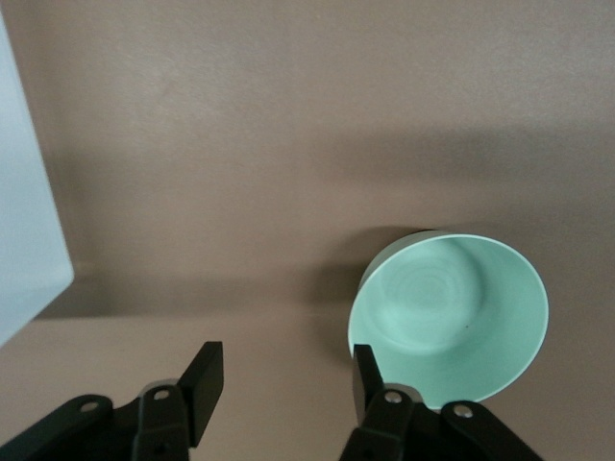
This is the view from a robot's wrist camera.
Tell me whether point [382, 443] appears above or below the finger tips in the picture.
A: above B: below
B
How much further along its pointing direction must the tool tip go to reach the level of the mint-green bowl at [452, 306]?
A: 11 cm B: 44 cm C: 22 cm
A
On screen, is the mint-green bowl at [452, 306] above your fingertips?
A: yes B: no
A
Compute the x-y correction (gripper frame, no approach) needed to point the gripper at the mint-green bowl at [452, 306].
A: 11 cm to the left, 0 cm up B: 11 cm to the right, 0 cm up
B
